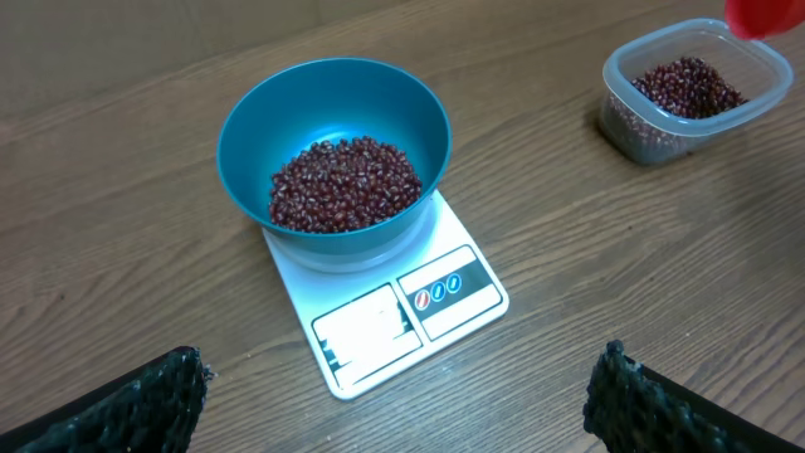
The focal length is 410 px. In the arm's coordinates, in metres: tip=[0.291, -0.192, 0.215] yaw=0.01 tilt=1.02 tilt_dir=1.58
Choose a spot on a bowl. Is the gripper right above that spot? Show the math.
Bowl: at (252, 144)
Going straight down, the gripper lands at: (400, 447)
Gap right in the image ≈ -0.121 m
Gap up in the image ≈ 0.206 m
Image right, in the arm's axes = (cos(yaw), sin(yaw)) = (cos(0.01), sin(0.01)) = (1.000, 0.010)
Image up, in the arm's axes = (-sin(yaw), cos(yaw)) = (-0.010, 1.000)
Move = gap right × image right + gap up × image up = -0.121 × (1.000, 0.010) + 0.206 × (-0.010, 1.000) = (-0.123, 0.205) m
New position = tip + move = (0.291, -0.192) + (-0.123, 0.205) = (0.168, 0.013) m
Length of the move = √((-0.123)² + 0.205²) = 0.239 m
Lined up (within 0.02 m)? 0.239 ≥ 0.02, so no
